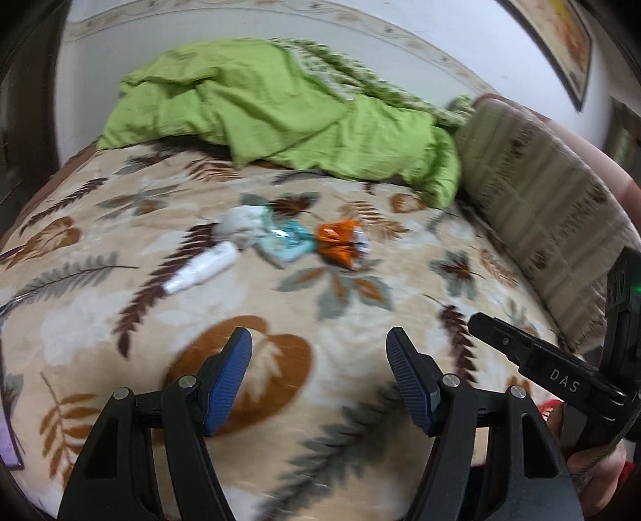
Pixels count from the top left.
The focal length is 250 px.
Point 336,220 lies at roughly 44.6cm from the camera.
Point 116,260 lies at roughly 23.7cm from the camera.
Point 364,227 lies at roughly 45.0cm from the camera.
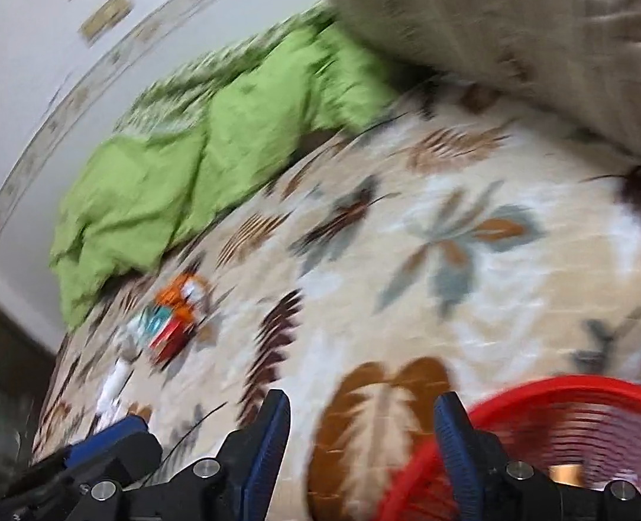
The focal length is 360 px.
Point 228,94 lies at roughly 79.9cm from the camera.
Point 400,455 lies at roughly 21.3cm from the camera.
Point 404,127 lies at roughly 56.9cm from the camera.
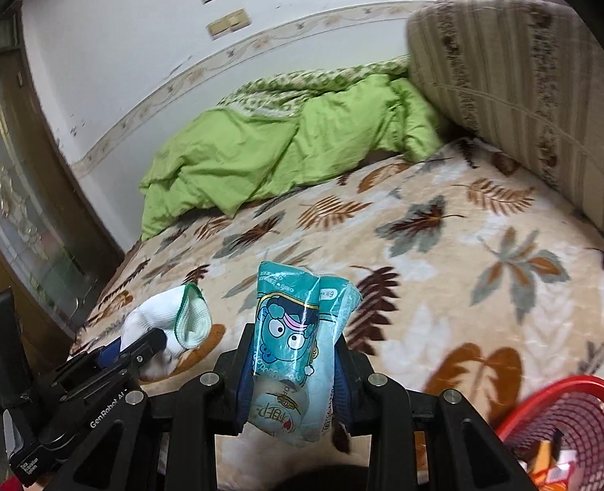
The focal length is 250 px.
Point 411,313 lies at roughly 25.1cm from the camera.
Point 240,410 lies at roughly 6.6cm from the camera.
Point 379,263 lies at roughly 34.2cm from the camera.
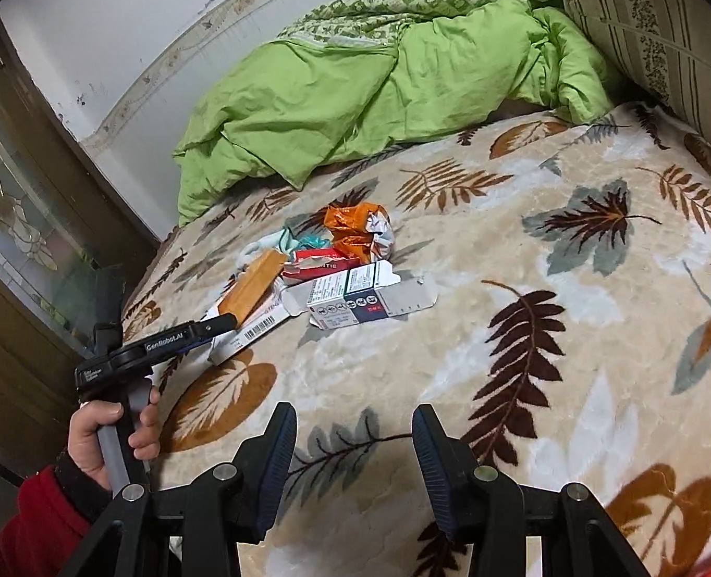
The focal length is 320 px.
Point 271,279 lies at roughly 34.6cm from the camera.
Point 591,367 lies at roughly 16.1cm from the camera.
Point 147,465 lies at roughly 21.4cm from the camera.
